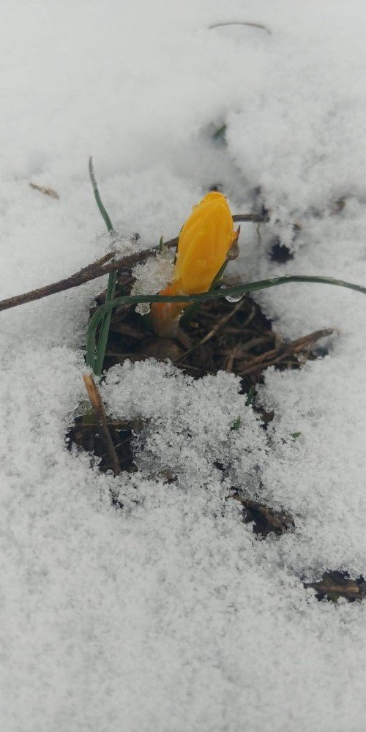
### How long is the crocus bud in actual size? Answer in cm. Answer in JSON.
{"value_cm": 4.2}

### Let's figure out how wide the grass blade at column 110, row 285 is. Answer in cm. Answer in JSON.
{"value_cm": 0.2}

### Give the depth of the thin brown branch at column 102, row 421 relative to the camera. Answer in cm. Answer in JSON.
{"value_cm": 17.4}

### Find the depth of the crocus bud. Answer in cm. Answer in JSON.
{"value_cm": 16.4}

